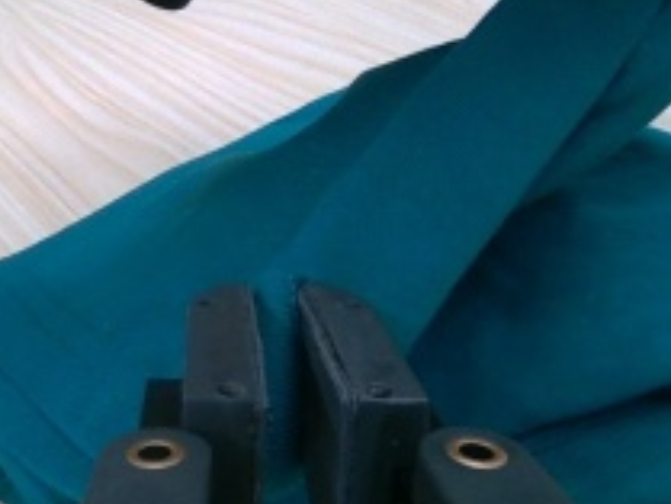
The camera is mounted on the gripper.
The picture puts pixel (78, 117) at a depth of 304mm.
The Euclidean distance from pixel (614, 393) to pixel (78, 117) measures 239mm.
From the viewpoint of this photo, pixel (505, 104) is 153mm away.
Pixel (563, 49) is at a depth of 155mm.
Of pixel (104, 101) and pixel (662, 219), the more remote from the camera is pixel (104, 101).
